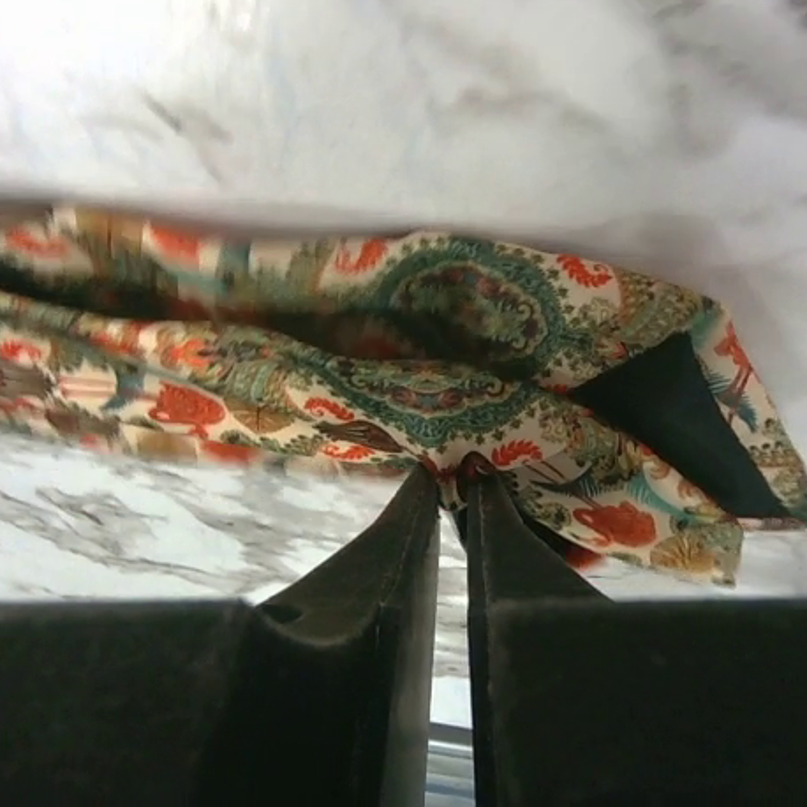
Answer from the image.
How much distance separates the camera from the cloth at [111, 332]? I need it in millimetres. No need to be exact. -> Approx. 135 mm
Is the cloth at [111, 332] left or right of the robot hand? -> Left
